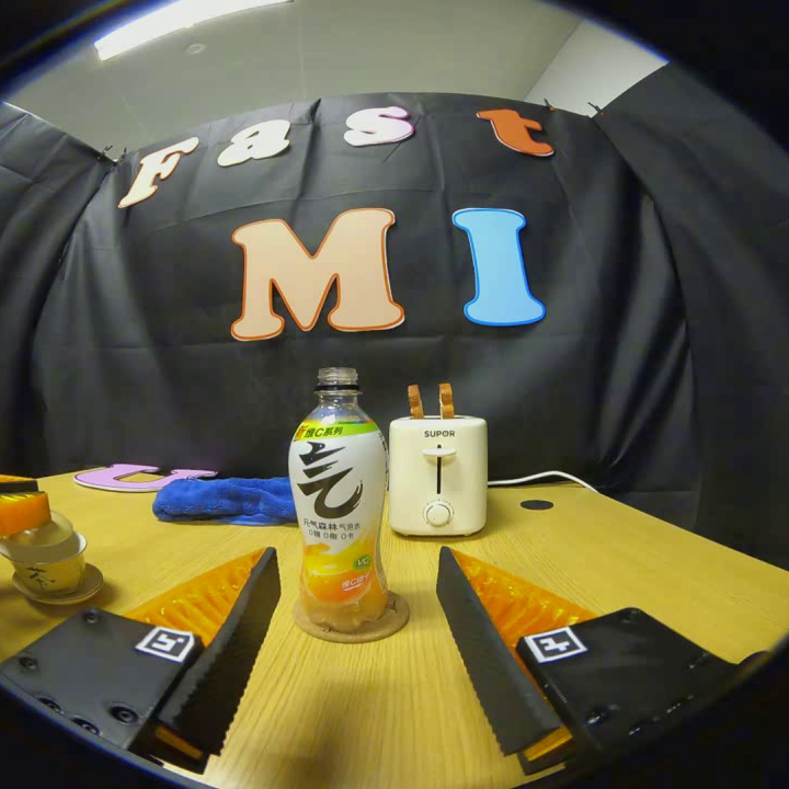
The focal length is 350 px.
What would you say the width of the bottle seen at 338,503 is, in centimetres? 5.6 centimetres
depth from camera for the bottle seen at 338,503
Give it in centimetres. 19.9 centimetres
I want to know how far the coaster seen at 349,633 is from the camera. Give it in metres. 0.215 metres
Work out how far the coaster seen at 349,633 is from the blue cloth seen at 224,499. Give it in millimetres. 320 millimetres
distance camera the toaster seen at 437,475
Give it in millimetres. 420 millimetres
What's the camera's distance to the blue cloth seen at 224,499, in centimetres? 46.7 centimetres
